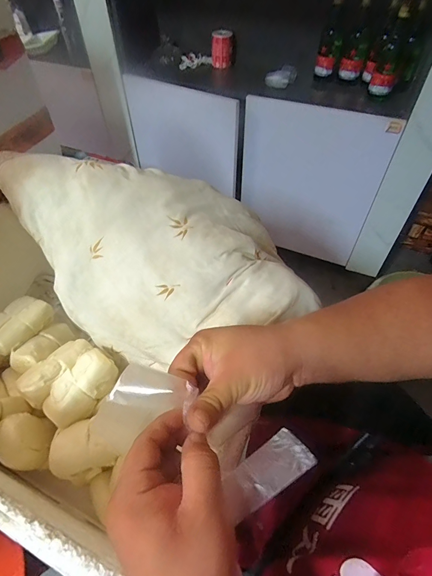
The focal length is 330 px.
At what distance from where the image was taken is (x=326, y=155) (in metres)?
0.921

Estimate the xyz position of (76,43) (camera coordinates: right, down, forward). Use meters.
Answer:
(-0.440, -0.769, 1.045)

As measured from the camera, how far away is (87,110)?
3.640ft

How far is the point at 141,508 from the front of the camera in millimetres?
195

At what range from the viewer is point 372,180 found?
3.047 feet

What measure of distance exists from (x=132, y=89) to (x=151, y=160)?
0.229m

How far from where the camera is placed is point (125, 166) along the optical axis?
48.8 cm

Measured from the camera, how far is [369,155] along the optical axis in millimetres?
866

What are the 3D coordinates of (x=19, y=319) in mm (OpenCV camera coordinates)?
(-317, 51, 524)

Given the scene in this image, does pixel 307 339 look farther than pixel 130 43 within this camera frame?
No

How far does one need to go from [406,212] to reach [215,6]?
0.773 meters

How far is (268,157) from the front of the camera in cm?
101.9

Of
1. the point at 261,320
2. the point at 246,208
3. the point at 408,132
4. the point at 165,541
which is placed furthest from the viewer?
the point at 408,132

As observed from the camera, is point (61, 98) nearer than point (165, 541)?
No

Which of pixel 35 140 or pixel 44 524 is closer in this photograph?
pixel 44 524

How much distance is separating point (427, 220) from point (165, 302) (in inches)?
47.94

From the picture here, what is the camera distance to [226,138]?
957mm

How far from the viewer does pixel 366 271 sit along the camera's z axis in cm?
111.4

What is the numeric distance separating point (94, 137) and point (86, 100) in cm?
11.4

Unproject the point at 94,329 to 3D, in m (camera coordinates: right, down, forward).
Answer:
(-0.175, 0.060, 0.470)

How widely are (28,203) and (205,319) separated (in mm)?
305

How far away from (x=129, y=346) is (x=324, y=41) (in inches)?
36.73

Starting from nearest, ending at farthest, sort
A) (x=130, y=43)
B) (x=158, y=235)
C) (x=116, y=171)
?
(x=158, y=235), (x=116, y=171), (x=130, y=43)
